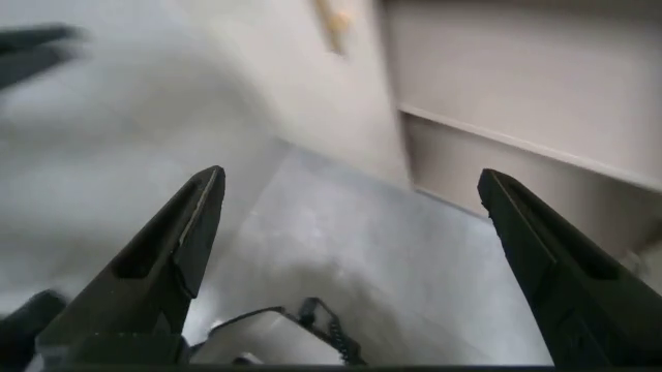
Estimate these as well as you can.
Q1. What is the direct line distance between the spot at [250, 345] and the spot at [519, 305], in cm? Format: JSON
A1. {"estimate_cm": 58.6}

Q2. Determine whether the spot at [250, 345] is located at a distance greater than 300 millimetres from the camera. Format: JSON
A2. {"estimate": true}

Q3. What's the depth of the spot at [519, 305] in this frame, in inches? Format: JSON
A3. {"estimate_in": 28.5}

